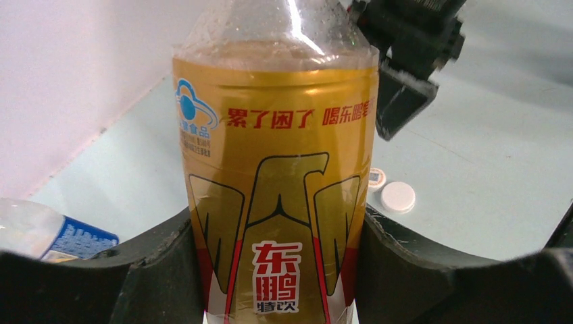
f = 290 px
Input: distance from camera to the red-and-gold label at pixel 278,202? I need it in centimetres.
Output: 8.0 cm
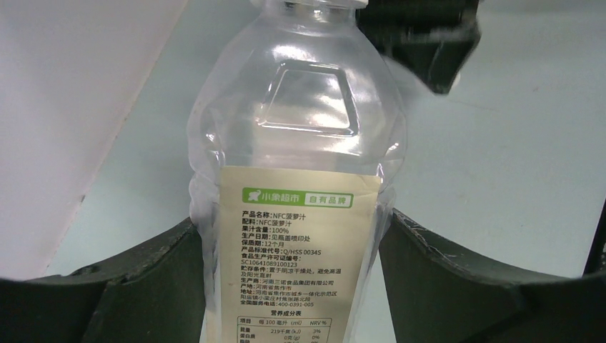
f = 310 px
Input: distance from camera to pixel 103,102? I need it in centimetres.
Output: 57.9 cm
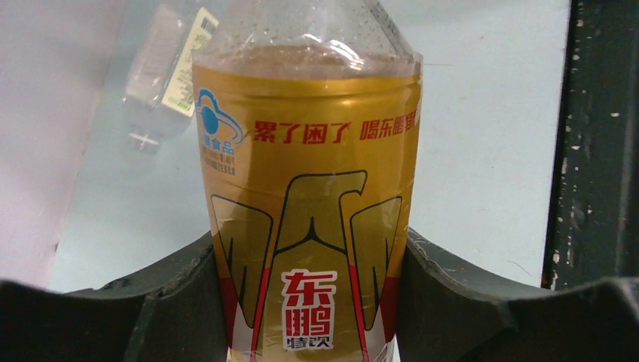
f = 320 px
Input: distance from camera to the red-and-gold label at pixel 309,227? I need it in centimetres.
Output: 7.9 cm
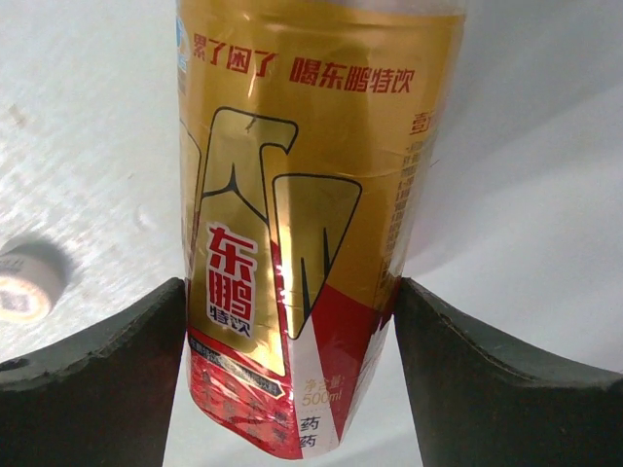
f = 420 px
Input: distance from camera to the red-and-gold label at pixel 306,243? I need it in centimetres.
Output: 9.9 cm
